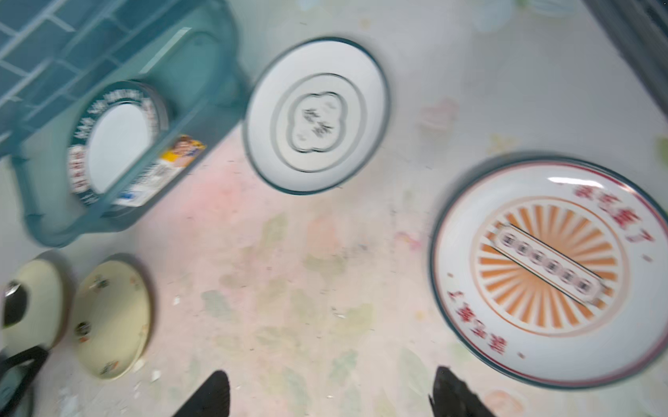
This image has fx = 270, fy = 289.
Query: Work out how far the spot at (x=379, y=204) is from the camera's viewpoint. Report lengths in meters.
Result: The camera is 0.309 meters from the spot at (x=379, y=204).
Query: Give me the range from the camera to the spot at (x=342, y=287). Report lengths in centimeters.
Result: It's about 30.2 centimeters away.
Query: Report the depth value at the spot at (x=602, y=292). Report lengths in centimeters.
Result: Roughly 23.3 centimeters from the viewpoint.
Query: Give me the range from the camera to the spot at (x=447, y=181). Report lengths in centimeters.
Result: 29.3 centimeters or so.
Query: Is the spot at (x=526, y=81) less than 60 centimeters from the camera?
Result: yes
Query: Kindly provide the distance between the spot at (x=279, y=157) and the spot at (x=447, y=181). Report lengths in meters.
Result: It comes to 0.207 meters.
